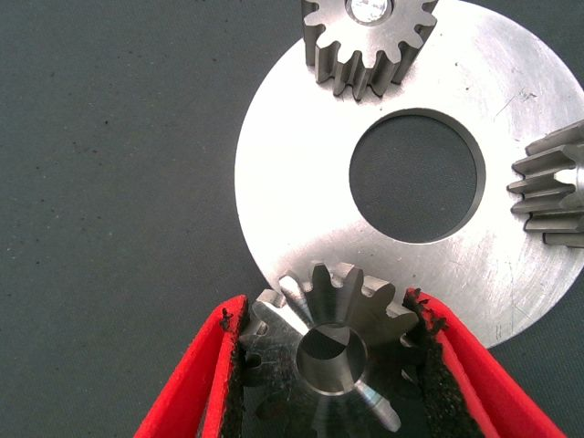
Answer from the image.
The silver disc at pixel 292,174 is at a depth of five inches.
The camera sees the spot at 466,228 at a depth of five inches.
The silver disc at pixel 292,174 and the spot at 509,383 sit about four inches from each other.
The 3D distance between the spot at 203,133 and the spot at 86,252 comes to three inches.
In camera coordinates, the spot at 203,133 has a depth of six inches.
